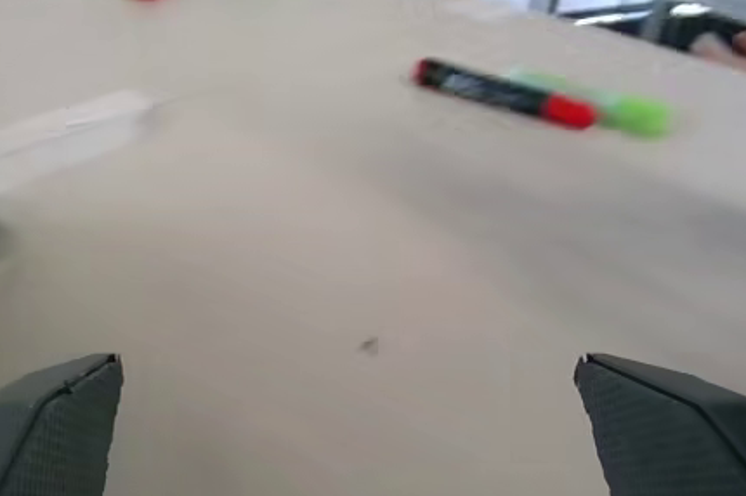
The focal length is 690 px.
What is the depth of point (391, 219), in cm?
32.9
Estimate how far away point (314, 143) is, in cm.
38.8
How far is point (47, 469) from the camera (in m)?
0.073
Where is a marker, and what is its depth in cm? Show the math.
Location: (432, 73)
Edges: (416, 69), (596, 119)
Apparent span = √((596 − 416)² + (119 − 69)²) = 187 px
Actual span ≈ 12.7 cm
Distance = focal length × actual span / apparent span = 690 × 12.7 / 187 = 46.9 cm
